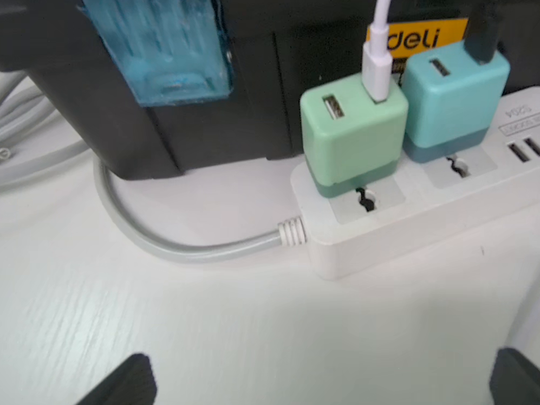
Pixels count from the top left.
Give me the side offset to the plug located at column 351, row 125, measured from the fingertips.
Right: 12 millimetres
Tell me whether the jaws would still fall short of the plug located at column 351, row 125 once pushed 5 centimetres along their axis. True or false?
True
